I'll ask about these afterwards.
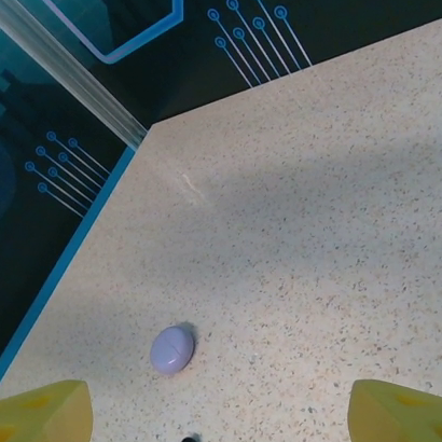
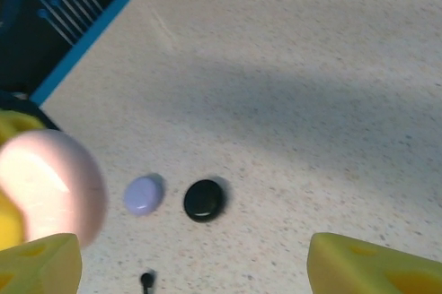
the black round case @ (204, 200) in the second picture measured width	4.7 cm
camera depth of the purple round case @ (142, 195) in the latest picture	42.4 cm
